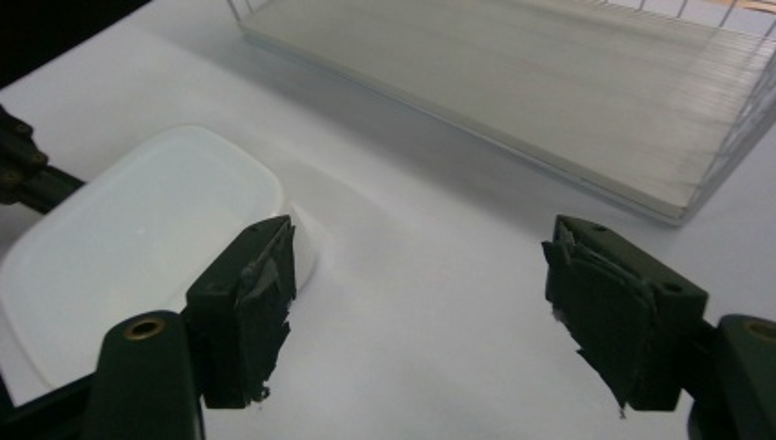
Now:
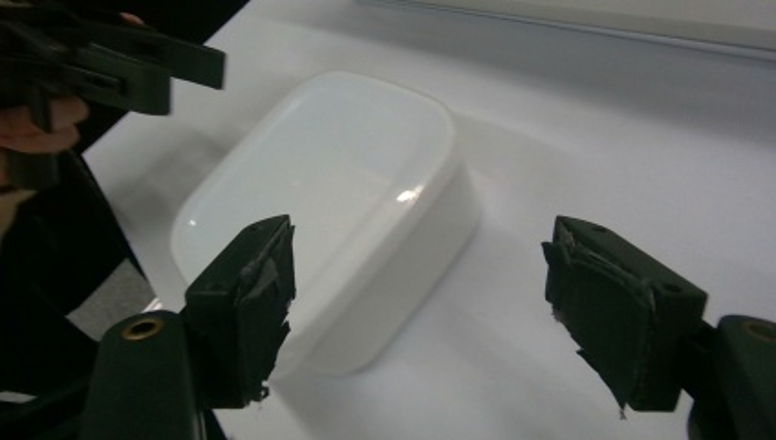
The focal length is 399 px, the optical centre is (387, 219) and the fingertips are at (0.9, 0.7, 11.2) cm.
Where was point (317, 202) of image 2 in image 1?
[167, 248]
